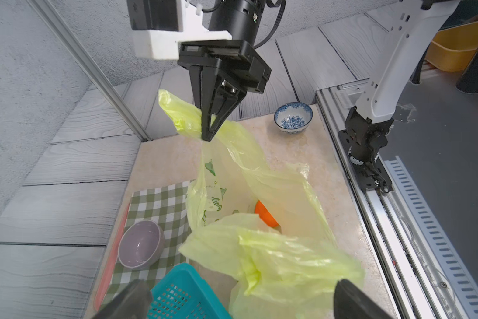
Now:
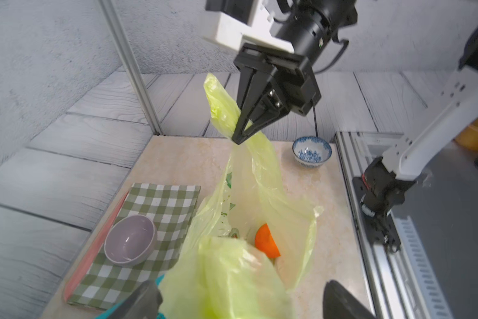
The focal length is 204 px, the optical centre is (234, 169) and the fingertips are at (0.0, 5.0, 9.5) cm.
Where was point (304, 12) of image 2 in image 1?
out of view
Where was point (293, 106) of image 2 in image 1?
[248, 88]
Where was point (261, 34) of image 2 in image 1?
[194, 34]
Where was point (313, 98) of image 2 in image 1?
[264, 75]
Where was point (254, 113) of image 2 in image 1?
[214, 107]
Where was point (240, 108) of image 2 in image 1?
[199, 108]
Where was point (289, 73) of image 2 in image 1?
[234, 59]
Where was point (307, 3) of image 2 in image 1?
out of view
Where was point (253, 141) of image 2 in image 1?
[222, 132]
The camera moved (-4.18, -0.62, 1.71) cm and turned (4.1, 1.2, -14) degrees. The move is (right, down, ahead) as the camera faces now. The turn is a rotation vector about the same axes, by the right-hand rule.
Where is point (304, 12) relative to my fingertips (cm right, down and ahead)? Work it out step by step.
Match in image 1: out of view, so can't triangulate
Depth by eye ≈ 22.4 cm
Right of the camera ≈ 7.7 cm
Down from the camera ≈ -16.2 cm
From the fingertips = (right, down, depth) - fingertips = (7.7, -16.2, 22.4) - (0.0, 5.0, 9.5) = (7.7, -21.2, 12.9) cm
If I closed now, would that point be between the fingertips? no
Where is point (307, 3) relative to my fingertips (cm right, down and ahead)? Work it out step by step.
Match in image 1: out of view, so can't triangulate
Depth by eye ≈ 22.1 cm
Right of the camera ≈ 7.9 cm
Down from the camera ≈ -16.9 cm
From the fingertips = (right, down, depth) - fingertips = (7.9, -16.9, 22.1) - (0.0, 5.0, 9.5) = (7.9, -21.9, 12.6) cm
If I closed now, would that point be between the fingertips? no
